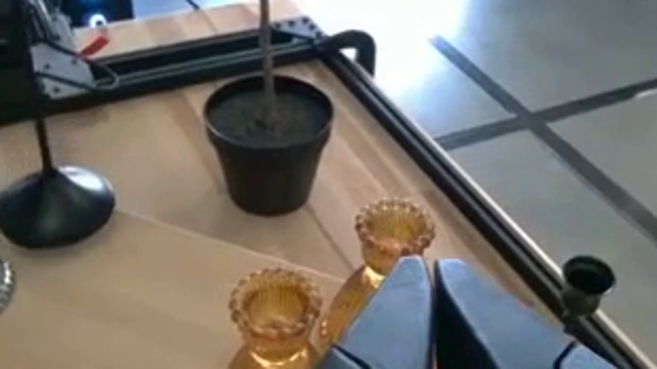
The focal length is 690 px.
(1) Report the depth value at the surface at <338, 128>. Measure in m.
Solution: 0.80
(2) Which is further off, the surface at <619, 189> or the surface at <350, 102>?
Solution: surface at <619, 189>
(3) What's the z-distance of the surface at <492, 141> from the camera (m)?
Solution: 2.24
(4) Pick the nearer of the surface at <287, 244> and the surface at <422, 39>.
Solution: surface at <287, 244>
